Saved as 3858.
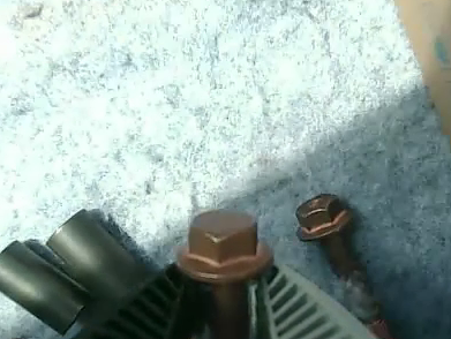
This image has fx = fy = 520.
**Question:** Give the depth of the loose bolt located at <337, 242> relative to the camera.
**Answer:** About 172 millimeters.

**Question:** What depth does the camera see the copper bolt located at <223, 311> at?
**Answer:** About 115 millimeters.

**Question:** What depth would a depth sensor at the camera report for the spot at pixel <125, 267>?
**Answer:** About 177 millimeters.

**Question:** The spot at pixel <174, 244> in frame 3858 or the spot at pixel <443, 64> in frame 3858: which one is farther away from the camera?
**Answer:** The spot at pixel <174, 244> in frame 3858.

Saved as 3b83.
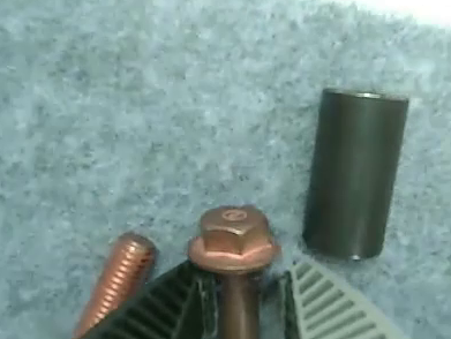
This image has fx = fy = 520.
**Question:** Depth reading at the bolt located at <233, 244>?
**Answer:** About 107 millimeters.

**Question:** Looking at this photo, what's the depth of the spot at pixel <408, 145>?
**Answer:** About 120 millimeters.

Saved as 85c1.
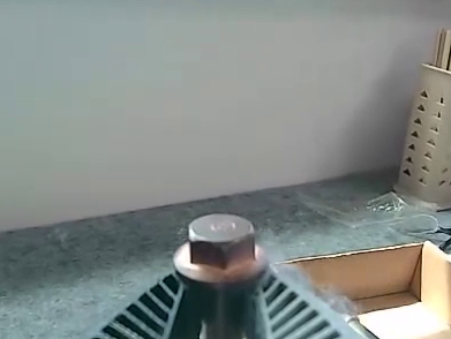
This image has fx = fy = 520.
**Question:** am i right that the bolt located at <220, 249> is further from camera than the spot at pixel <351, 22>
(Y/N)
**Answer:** N.

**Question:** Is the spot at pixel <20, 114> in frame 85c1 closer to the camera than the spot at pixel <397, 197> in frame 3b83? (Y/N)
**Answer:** N.

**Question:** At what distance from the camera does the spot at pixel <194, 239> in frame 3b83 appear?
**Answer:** About 112 millimeters.

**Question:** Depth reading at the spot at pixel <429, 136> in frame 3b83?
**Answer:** About 120 millimeters.

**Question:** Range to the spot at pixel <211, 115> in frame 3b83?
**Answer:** About 118 millimeters.

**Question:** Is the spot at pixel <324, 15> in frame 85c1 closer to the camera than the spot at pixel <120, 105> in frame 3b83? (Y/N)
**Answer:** N.

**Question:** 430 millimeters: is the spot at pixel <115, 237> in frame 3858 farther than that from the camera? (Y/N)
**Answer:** N.

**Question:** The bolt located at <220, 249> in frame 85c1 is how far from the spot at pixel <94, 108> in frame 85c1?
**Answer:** About 394 millimeters.

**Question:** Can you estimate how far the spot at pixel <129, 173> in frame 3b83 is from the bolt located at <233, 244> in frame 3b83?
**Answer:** About 30 millimeters.

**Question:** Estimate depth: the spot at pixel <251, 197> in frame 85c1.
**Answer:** About 597 millimeters.

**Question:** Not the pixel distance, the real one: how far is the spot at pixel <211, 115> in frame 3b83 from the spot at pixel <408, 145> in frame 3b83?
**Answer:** About 46 millimeters.

